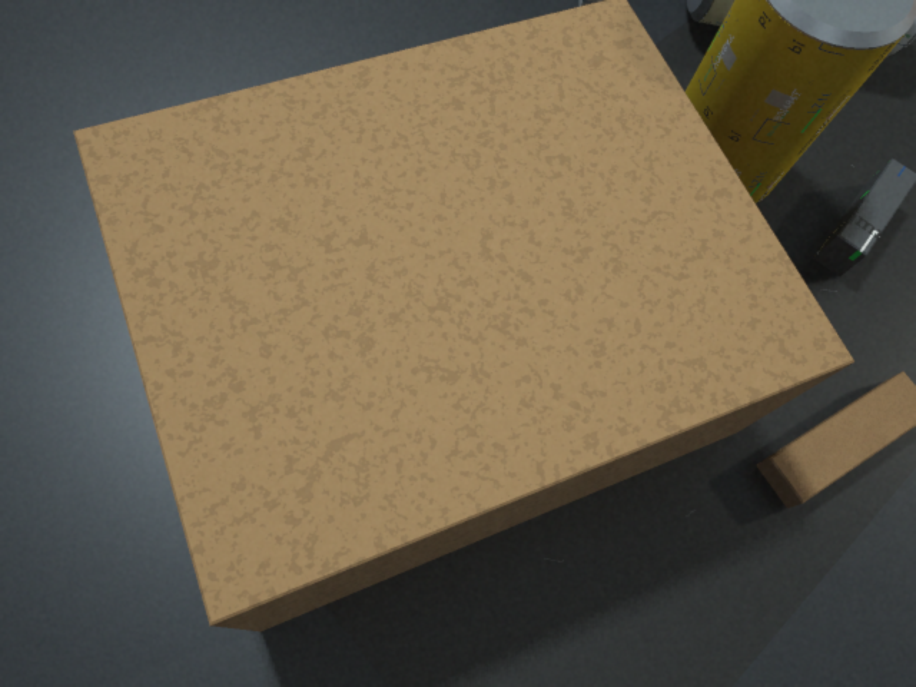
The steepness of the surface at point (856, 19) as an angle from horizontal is 0°.
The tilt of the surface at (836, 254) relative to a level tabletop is 90°.
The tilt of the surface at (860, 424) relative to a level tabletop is 0°.
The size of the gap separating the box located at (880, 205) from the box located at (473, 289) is 8.8 cm.
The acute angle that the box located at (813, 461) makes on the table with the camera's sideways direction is 31°.
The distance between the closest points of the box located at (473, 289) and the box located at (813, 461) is 1.6 cm.
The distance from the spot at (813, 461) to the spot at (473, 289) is 18.5 cm.
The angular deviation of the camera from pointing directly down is 23°.
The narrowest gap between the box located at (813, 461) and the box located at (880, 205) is 5.8 cm.
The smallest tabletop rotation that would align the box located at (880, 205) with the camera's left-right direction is 51°.
